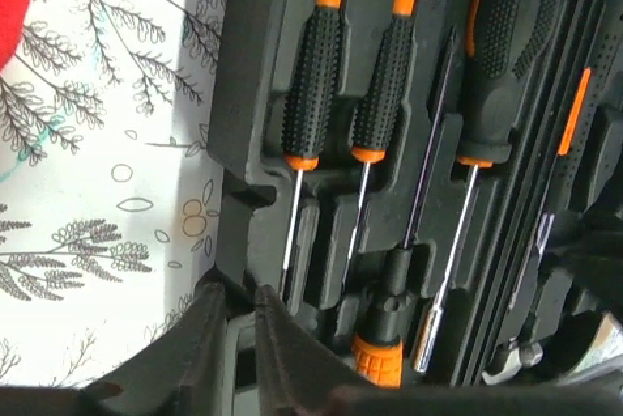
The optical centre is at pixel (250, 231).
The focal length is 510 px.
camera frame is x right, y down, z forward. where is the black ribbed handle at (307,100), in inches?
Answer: (0.7, -1.5, 5.7)
